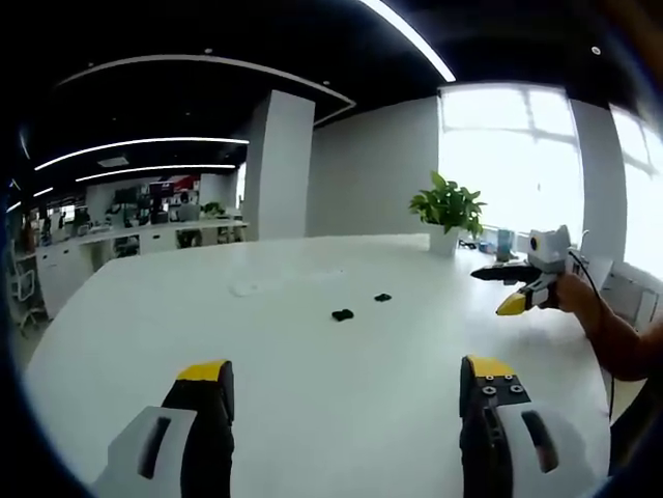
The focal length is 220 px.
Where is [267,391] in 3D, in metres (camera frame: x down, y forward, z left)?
(0.119, 0.167, 0.067)

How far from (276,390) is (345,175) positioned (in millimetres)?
3171

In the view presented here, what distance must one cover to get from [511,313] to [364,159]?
2939 millimetres

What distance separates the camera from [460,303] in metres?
0.383

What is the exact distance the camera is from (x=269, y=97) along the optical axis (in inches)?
76.83

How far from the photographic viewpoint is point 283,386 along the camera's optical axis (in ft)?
0.579

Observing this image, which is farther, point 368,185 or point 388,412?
point 368,185

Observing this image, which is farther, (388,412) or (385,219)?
(385,219)

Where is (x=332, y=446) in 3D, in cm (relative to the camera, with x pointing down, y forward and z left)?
(13.5, 11.7, 0.7)

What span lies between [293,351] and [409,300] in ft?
0.806

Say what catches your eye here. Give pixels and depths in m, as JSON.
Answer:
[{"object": "potted plant", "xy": [449, 213], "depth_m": 0.839}, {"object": "white bench", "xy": [311, 415], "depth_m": 0.146}]

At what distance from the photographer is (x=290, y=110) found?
6.972ft

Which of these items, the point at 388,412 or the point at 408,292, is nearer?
the point at 388,412

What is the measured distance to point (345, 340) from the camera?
26.2 centimetres

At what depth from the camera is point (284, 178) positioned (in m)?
2.374

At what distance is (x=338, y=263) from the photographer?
643 millimetres

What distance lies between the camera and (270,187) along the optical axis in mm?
2308

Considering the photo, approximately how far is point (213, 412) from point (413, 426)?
0.153 metres
